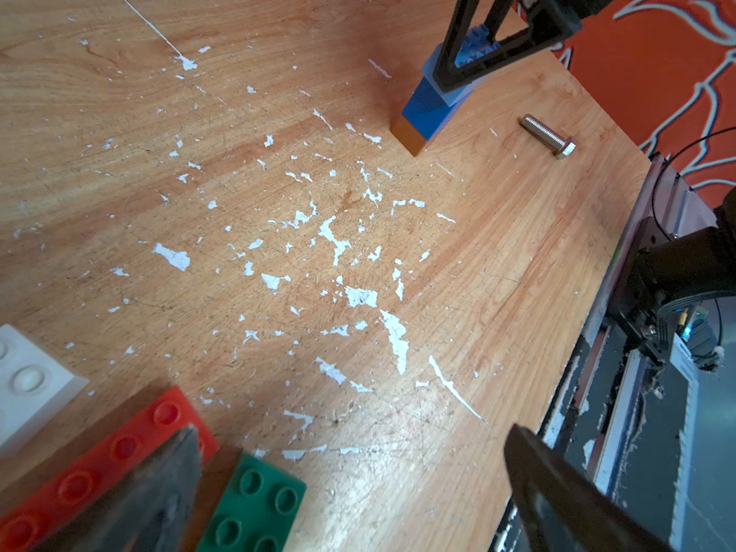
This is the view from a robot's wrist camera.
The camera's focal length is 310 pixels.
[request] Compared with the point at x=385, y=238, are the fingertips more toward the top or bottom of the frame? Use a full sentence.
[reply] The fingertips are closer to the bottom edge than the point at x=385, y=238.
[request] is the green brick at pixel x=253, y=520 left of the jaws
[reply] Yes
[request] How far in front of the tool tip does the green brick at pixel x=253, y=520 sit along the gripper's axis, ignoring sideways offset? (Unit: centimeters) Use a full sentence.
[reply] The fingertips would draw even with the green brick at pixel x=253, y=520 after a forward move of 0.8 centimeters.
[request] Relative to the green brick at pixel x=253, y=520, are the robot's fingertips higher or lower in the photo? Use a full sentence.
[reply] In the photo, the robot's fingertips appear higher than the green brick at pixel x=253, y=520.
